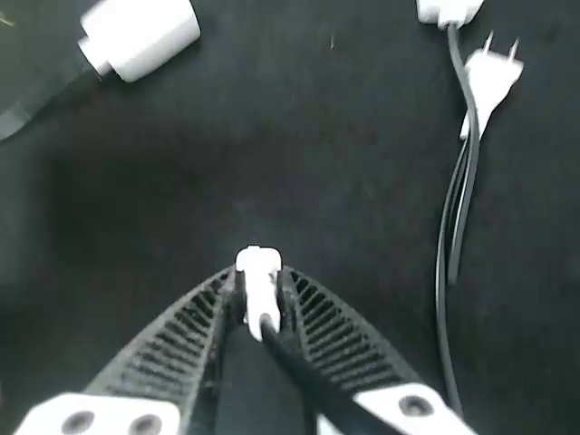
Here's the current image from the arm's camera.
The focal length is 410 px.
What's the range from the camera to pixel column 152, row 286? 18.6 centimetres.
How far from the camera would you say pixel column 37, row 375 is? The camera is 18.3 centimetres from pixel column 37, row 375.
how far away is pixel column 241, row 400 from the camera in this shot 17.8 centimetres or so.
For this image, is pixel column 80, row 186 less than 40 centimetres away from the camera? yes
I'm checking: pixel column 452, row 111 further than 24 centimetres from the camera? no
